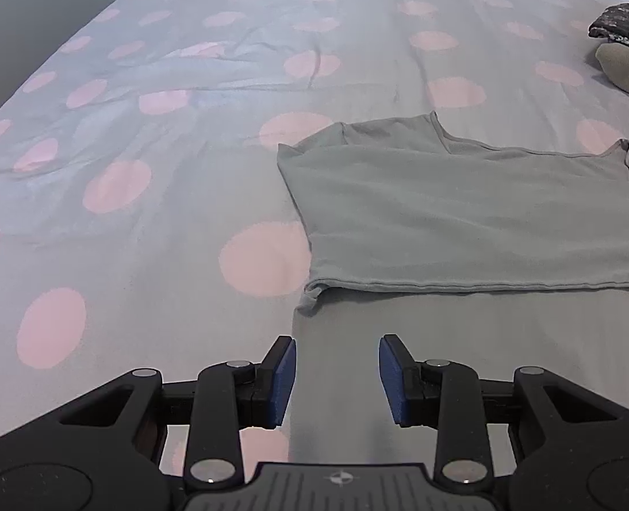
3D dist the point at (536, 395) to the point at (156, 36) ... 0.77 metres.
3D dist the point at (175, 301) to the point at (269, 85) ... 0.29 metres.
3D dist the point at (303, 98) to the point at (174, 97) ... 0.16 metres.
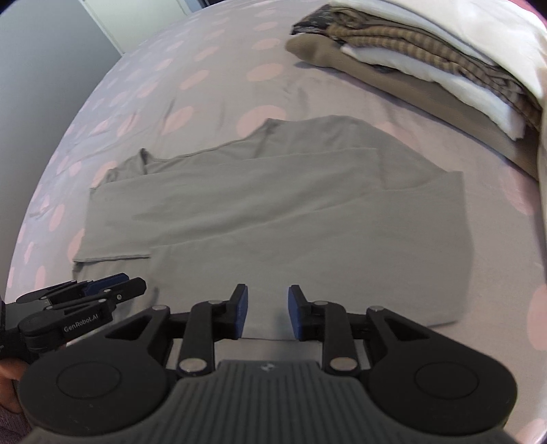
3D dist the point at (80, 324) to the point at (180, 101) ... 0.46 metres.
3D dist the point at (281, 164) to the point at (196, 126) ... 0.19 metres.
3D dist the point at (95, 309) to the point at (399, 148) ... 0.35 metres.
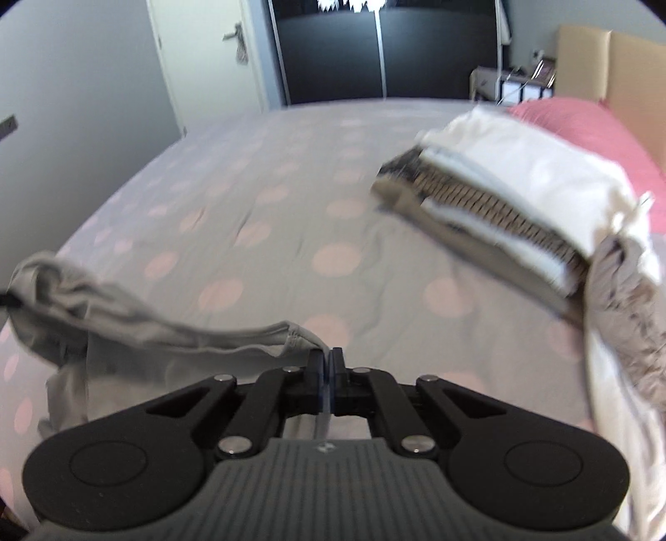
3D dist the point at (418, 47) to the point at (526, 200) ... 2.16 metres.
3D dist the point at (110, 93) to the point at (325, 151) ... 1.84 metres.
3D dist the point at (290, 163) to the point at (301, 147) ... 0.12 metres.
